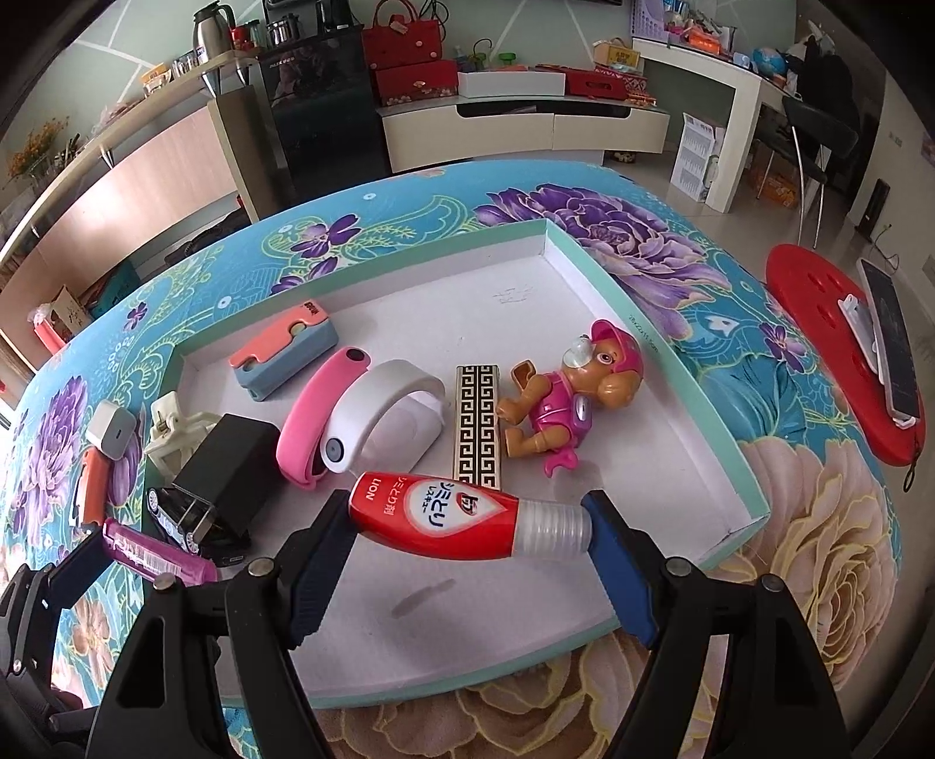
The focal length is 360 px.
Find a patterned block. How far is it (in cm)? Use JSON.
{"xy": [478, 432], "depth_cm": 15.5}
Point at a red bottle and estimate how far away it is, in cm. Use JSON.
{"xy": [443, 516], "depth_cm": 10.0}
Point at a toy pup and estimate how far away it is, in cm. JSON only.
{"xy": [567, 402], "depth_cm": 15.0}
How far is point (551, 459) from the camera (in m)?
0.148
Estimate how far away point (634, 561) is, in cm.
7.5
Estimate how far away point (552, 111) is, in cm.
101.4
